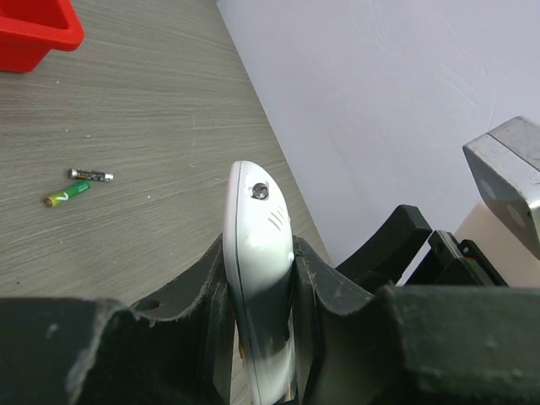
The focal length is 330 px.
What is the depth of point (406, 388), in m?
0.03
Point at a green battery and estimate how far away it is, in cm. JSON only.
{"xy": [72, 191], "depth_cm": 30.9}
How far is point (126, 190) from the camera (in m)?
0.37
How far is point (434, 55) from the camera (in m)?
0.57
